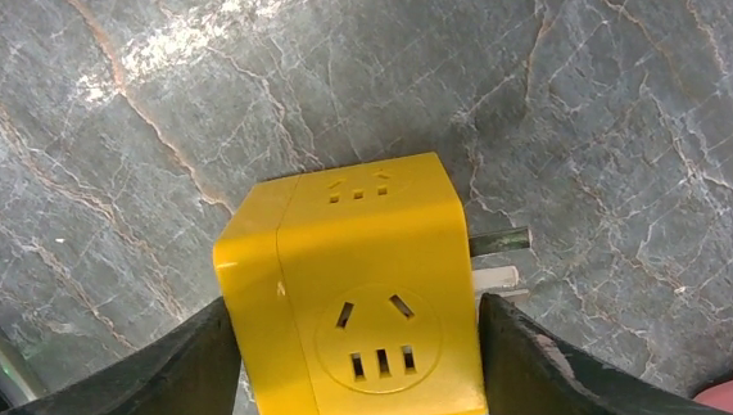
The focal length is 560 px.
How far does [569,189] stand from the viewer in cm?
18.1

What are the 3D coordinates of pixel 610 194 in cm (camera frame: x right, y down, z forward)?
(8.0, -0.4, 18.1)

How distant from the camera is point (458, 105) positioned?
0.173 m

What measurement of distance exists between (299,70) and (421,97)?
0.038 metres

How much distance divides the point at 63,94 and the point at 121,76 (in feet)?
0.064

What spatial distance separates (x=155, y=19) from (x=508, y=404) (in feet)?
0.467

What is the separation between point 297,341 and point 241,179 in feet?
0.227

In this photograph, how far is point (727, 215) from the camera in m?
0.183

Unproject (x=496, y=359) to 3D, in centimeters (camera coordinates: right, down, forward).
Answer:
(3.0, 3.5, 12.6)

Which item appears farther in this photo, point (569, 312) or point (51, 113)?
point (569, 312)

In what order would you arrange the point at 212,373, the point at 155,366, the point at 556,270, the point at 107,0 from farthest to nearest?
the point at 556,270 > the point at 107,0 > the point at 212,373 > the point at 155,366

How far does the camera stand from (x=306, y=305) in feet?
0.416

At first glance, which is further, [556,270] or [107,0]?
[556,270]

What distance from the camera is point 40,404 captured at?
0.266ft

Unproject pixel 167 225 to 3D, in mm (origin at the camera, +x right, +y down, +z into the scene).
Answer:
(-67, 6, 185)

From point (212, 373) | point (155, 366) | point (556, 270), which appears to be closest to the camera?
point (155, 366)

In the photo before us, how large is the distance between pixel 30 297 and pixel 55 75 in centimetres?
8.0

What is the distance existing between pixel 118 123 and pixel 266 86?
4.8 cm

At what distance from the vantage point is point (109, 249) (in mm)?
188

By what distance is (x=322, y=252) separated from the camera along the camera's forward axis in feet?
0.406

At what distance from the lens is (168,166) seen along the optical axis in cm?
17.9

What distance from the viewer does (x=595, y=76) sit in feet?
0.557

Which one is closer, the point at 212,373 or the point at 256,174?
the point at 212,373
